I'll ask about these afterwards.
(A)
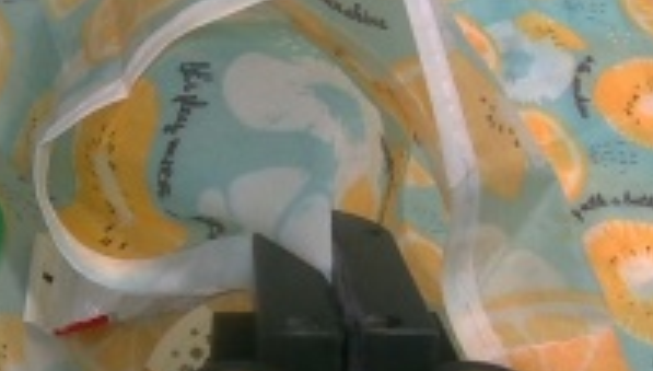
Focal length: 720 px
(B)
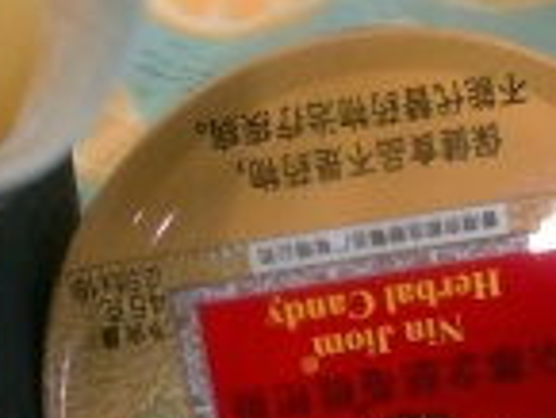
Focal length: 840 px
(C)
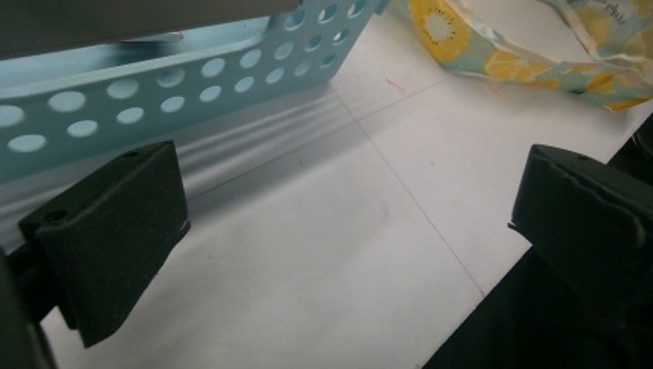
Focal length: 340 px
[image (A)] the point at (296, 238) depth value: 11.0 cm
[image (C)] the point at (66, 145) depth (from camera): 11.3 cm
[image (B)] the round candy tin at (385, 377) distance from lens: 8.0 cm
